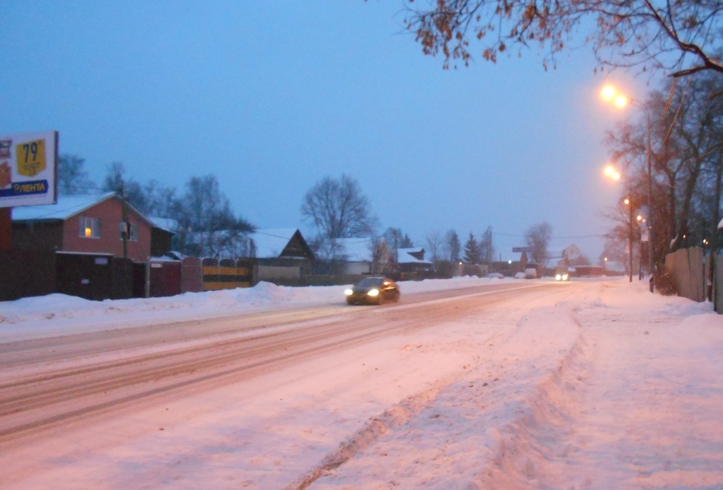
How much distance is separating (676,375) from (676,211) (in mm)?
36319

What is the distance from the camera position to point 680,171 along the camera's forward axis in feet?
118

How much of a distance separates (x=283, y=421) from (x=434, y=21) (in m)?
5.53

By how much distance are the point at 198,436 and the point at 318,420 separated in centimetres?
149

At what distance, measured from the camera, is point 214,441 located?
6434 mm

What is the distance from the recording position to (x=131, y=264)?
90.8ft

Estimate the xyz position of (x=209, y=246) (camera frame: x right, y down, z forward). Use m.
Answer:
(-15.10, 0.19, 58.19)

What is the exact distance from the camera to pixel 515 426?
19.8 feet

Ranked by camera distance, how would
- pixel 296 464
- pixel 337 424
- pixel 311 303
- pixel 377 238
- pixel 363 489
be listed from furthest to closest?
pixel 377 238 > pixel 311 303 > pixel 337 424 > pixel 296 464 > pixel 363 489

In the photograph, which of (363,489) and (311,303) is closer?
(363,489)

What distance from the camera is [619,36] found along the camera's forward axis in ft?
27.2

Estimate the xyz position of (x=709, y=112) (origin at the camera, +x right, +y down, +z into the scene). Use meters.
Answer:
(10.46, -3.99, 17.66)

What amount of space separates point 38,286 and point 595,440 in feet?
76.0

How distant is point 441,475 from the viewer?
4.94m

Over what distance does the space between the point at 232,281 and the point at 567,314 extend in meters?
22.4

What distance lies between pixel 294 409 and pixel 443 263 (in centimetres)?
6482

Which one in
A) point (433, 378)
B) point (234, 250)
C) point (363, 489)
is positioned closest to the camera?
point (363, 489)

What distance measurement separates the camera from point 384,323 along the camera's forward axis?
18984 mm

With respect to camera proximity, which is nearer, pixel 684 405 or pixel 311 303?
pixel 684 405

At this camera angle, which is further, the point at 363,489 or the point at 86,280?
the point at 86,280

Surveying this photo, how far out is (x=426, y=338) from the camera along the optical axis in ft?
49.9

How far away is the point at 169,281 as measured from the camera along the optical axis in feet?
97.3

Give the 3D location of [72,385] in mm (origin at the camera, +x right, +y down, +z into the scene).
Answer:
(-4513, 2190, 9188)
